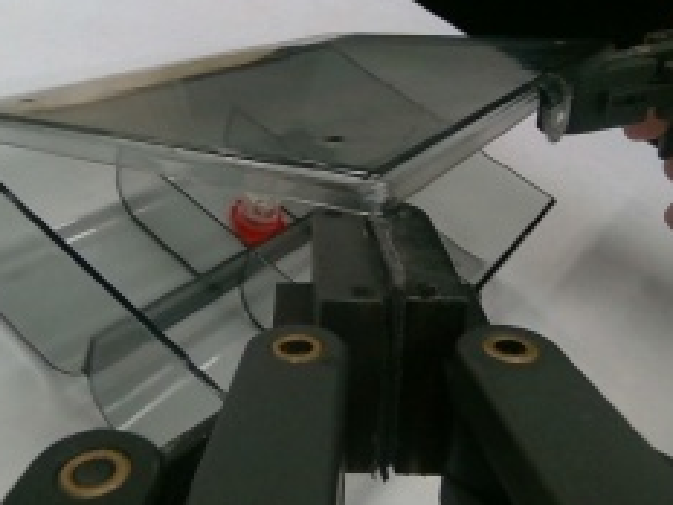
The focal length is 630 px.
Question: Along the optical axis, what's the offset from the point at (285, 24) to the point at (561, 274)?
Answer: -4.1 inches.

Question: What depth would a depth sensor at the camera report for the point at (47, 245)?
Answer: 5.6 inches.

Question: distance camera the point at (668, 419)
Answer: 10.2 inches.

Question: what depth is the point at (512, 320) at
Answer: 10.5 inches.

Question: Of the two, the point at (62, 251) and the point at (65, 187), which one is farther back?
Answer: The point at (65, 187).

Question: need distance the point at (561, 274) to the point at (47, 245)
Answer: 9.6 inches.

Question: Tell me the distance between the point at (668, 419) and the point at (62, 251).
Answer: 9.4 inches.

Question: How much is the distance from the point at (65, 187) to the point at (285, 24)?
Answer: 9.8 inches.

